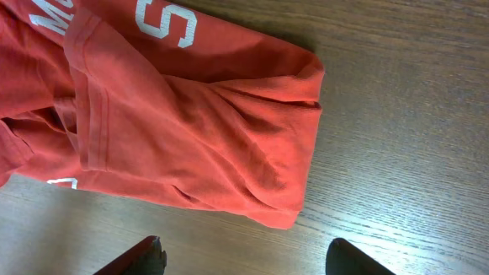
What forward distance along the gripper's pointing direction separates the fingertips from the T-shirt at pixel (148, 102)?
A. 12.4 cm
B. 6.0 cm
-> A
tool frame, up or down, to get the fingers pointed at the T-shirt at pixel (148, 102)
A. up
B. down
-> A
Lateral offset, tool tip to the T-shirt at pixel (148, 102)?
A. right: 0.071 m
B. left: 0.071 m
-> B
